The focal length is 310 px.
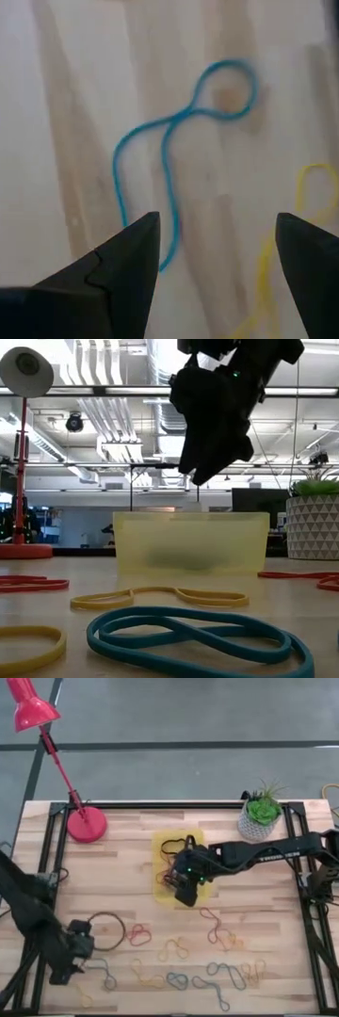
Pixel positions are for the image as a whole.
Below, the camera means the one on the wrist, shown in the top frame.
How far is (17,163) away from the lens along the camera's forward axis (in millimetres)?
156

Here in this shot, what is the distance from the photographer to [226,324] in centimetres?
18.3

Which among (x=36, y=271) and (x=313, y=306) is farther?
(x=36, y=271)

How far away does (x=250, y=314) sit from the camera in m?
0.188

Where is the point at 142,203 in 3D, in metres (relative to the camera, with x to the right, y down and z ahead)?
(-0.015, 0.019, 0.172)

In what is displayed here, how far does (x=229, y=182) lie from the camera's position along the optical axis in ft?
0.615

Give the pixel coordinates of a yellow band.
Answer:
(302, 207)

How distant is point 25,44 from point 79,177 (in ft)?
0.237

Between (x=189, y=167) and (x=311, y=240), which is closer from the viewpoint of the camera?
(x=311, y=240)

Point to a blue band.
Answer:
(166, 153)

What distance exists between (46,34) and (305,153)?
6.81 inches

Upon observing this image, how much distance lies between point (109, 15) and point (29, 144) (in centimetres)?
8.3

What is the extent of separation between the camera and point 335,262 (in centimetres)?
6.7

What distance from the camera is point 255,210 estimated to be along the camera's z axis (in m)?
0.192

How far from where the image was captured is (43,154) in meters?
0.160

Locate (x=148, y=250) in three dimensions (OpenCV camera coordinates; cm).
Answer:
(-0.6, 2.3, 8.7)

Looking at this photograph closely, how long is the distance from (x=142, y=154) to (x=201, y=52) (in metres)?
0.073

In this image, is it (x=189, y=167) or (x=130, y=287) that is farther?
(x=189, y=167)

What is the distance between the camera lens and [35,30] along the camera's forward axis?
161 mm
